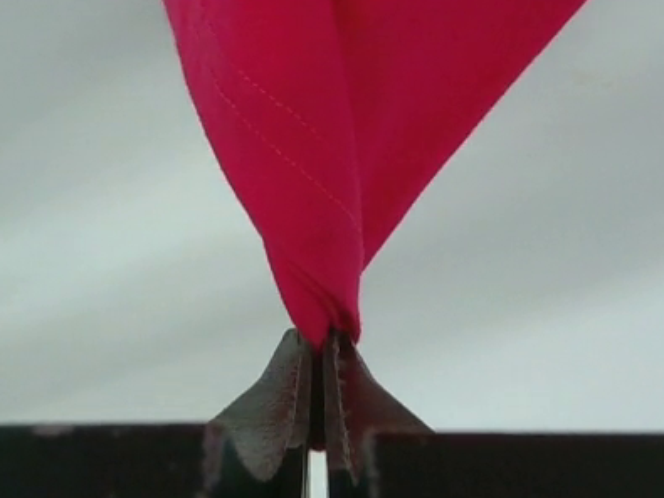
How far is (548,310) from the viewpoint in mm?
313

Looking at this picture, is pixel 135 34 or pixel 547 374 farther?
pixel 547 374

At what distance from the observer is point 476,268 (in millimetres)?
295

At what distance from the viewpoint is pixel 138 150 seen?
0.260 m

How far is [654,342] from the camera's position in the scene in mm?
328

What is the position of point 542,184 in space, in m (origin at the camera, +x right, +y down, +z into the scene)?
(0.086, -0.026, 0.269)

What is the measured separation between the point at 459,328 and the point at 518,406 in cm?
7.3

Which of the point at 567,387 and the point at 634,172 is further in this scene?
the point at 567,387

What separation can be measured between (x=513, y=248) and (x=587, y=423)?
0.138 m

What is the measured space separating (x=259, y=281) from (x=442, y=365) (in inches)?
4.13

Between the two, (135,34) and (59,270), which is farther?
(59,270)

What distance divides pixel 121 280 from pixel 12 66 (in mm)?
106

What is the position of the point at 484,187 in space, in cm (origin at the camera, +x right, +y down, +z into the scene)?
(6.2, -2.5, 26.9)

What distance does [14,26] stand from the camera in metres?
0.230

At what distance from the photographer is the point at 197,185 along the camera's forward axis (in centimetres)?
27.0

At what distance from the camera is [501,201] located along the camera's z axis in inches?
10.75

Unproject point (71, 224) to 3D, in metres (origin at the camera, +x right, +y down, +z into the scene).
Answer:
(-0.113, -0.011, 0.283)

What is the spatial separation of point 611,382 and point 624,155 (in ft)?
0.463

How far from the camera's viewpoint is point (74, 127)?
0.834 feet

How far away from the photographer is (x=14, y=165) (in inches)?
10.43

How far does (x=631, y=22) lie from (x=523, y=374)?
18.3cm
